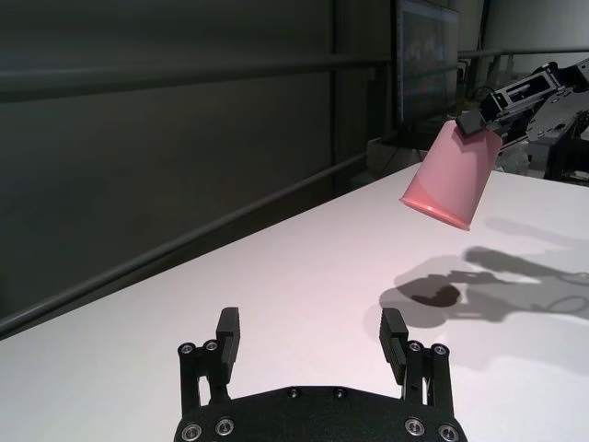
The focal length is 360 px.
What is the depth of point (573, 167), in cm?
266.0
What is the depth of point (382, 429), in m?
0.10
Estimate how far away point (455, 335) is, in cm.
33.5
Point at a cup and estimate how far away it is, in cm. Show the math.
Position in the image: (450, 175)
Opposite edges: (433, 218), (465, 137)
Apparent span = sqrt((465 - 433)**2 + (218 - 137)**2) = 87 px
True span ~ 7.3 cm
Distance from the camera = focal length * true span / apparent span = 360 * 7.3 / 87 = 30.2 cm
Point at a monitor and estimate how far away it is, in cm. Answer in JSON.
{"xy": [427, 56], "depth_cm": 114.9}
